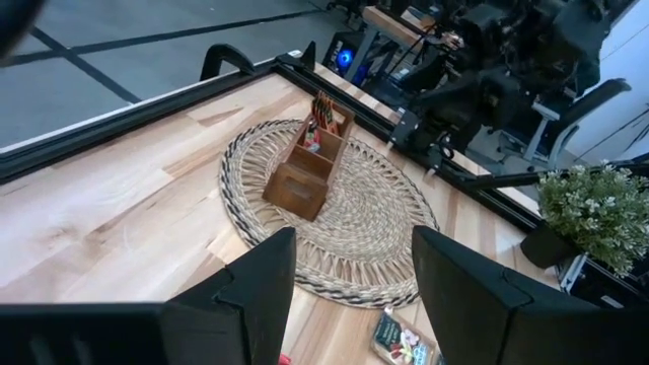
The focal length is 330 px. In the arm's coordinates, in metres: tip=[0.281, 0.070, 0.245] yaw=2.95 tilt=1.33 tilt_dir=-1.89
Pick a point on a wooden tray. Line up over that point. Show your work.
Wooden tray: at (300, 180)
Going straight down, the gripper lands: below the image
Error right in the image: about 0.029 m
Error up in the image: about 0.269 m
Image right, in the arm's axes = (cos(yaw), sin(yaw)) = (cos(2.95), sin(2.95)) = (-0.982, 0.190)
Image up, in the arm's axes = (-sin(yaw), cos(yaw)) = (-0.190, -0.982)
Move = error right * image right + error up * image up = 0.029 * (-0.982, 0.190) + 0.269 * (-0.190, -0.982) = (-0.080, -0.259) m
New position = tip + move = (0.281, 0.070) + (-0.080, -0.259) = (0.201, -0.189) m
Length of the move = sqrt((-0.080)^2 + (-0.259)^2) = 0.271 m
Lined up before the move (within 0.02 m)? 0.271 >= 0.02, so no
